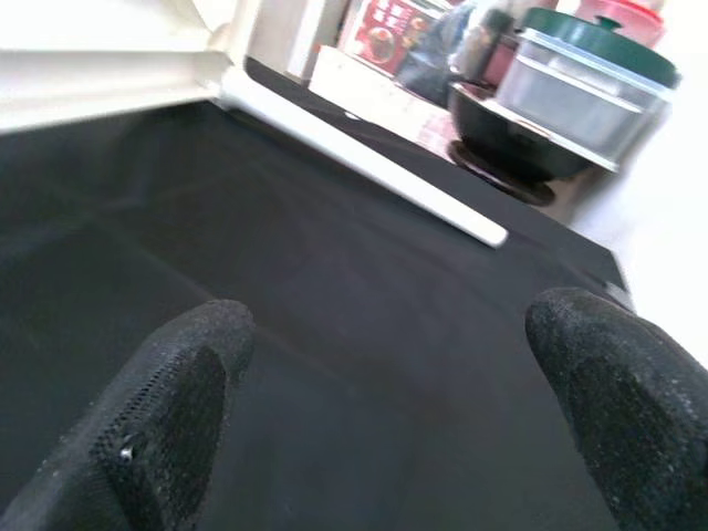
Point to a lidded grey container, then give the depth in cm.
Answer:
(586, 65), 77.7 cm

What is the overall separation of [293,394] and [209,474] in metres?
0.18

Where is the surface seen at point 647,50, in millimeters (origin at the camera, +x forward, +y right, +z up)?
(754, 499, 355)

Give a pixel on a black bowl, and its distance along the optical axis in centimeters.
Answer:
(509,144), 86.6 centimeters

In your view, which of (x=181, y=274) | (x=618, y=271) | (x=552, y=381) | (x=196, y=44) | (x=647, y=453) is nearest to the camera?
(x=647, y=453)

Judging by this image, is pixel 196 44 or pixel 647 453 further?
pixel 196 44

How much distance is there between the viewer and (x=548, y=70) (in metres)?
0.80

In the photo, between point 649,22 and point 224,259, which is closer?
point 224,259

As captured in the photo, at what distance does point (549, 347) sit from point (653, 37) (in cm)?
106.3

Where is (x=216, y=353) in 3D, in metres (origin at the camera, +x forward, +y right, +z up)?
(0.081, -0.025, -0.017)

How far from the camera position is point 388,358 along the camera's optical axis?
1.023 feet

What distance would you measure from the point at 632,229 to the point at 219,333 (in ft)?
2.64

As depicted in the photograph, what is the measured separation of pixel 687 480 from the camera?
0.06 meters

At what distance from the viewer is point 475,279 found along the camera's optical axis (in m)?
0.46

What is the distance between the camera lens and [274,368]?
0.26 m

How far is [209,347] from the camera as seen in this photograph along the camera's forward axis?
0.08 metres

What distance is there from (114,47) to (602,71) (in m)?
0.77

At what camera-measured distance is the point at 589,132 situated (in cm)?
80.9

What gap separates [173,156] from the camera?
15.82 inches
